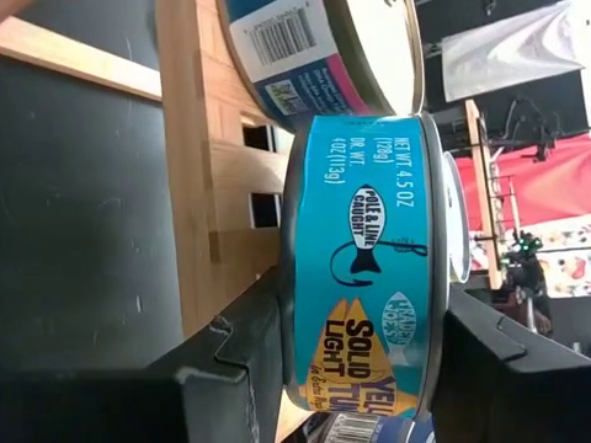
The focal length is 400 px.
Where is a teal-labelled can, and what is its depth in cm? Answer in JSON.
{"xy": [376, 254], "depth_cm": 8.1}
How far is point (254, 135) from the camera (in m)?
0.141
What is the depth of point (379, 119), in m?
0.096
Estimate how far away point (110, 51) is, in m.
0.281
